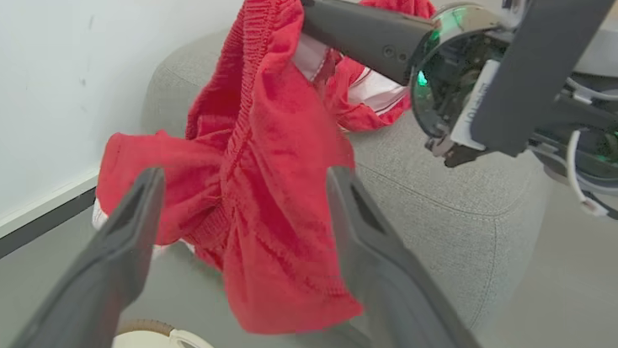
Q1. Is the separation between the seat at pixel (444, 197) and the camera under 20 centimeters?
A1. No.

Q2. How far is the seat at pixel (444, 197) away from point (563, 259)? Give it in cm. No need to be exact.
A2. Looks like 56 centimeters.

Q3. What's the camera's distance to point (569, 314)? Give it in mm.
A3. About 751 millimeters.

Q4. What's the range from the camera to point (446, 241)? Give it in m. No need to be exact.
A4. Close to 0.44 meters.

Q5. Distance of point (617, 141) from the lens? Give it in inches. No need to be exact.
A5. Around 8 inches.

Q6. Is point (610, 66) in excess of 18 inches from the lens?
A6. No.

